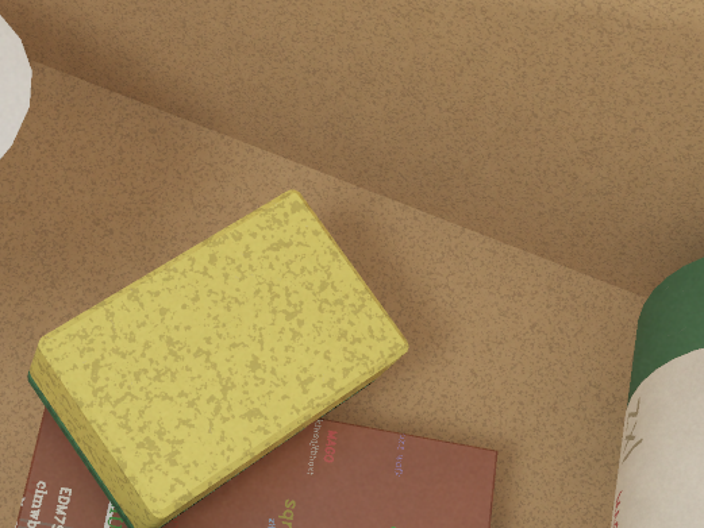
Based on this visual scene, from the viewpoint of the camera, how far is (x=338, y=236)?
1.740 ft

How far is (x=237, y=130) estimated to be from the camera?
53.6 cm

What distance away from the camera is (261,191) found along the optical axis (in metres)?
0.534

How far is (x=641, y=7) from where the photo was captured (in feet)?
1.327

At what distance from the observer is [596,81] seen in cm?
43.9

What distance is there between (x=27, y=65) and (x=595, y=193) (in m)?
0.197

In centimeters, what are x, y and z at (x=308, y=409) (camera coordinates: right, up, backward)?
(-1.2, -4.2, -42.7)

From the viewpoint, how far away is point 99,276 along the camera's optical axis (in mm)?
511

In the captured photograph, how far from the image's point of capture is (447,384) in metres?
0.512

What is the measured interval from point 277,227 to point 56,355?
78mm

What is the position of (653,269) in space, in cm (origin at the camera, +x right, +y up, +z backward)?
(10.5, -0.2, -51.9)

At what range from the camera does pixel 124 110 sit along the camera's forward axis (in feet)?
1.772

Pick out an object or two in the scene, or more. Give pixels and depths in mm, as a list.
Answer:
- sponge (214, 361): 424 mm

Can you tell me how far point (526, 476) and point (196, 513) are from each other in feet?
0.399

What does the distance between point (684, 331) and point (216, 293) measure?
0.466 feet
